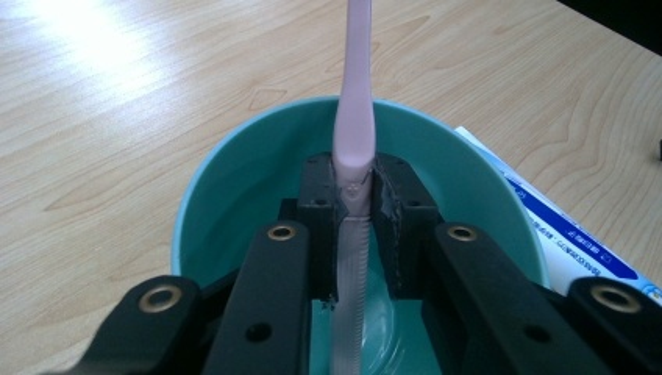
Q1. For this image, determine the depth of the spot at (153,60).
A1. 244 millimetres

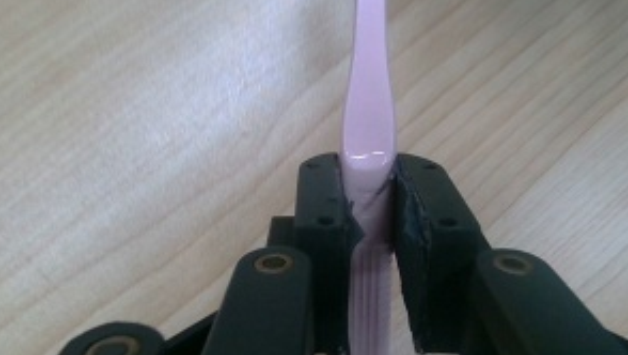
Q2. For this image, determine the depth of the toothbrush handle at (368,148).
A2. 102 millimetres

